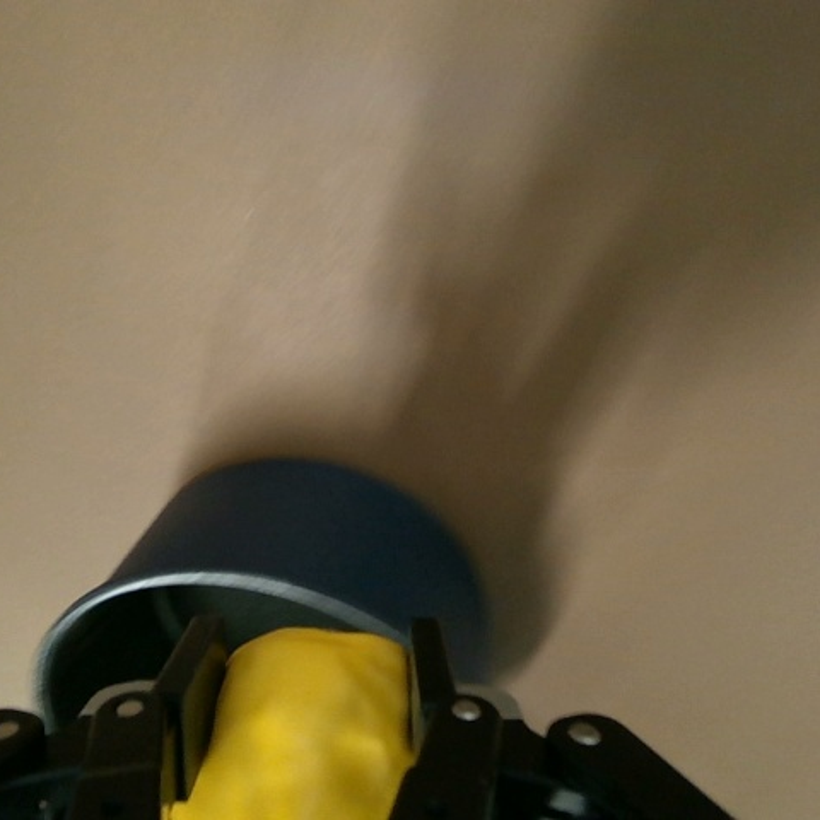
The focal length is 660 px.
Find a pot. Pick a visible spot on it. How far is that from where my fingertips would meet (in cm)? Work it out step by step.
Where the fingertips would meet: at (319, 653), depth ~ 16.4 cm
Pot: at (310, 538), depth ~ 22.1 cm
Forward = object depth - fingertip depth = 22.1 - 16.4 = 5.7 cm
Right of the fingertips ~ -0.7 cm
Down from the fingertips ~ -1.8 cm
Distance = sqrt(forward**2 + right**2 + down**2) = sqrt(5.7**2 + (-0.7)**2 + (-1.8)**2) = 6.0 cm
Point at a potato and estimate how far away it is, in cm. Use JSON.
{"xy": [298, 726], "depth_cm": 12.2}
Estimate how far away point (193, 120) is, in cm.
22.4
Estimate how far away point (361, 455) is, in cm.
26.6
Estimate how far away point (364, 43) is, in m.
0.204
